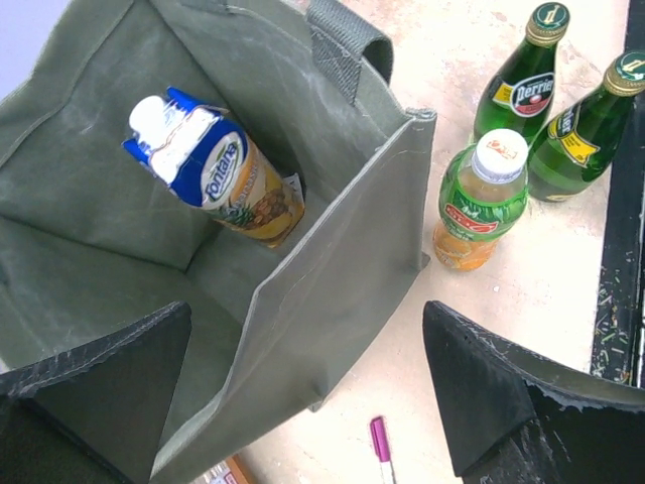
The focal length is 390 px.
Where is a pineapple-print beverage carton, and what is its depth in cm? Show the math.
Position in the image: (203, 155)
Edge pixels: (183, 201), (245, 133)
Apparent span = sqrt((245 - 183)^2 + (201 - 133)^2) = 92 px
Physical span ≈ 7.3 cm
Distance from the camera = focal length * physical span / apparent span = 390 * 7.3 / 92 = 30.9 cm
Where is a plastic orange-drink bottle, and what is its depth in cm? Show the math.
Position in the image: (482, 194)
Edge pixels: (439, 193), (525, 206)
Apparent span = sqrt((525 - 439)^2 + (206 - 193)^2) = 87 px
Physical span ≈ 6.0 cm
Distance from the camera = focal length * physical span / apparent span = 390 * 6.0 / 87 = 26.9 cm
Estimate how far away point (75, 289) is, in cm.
28.2
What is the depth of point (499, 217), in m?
0.269
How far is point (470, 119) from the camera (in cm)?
48.0
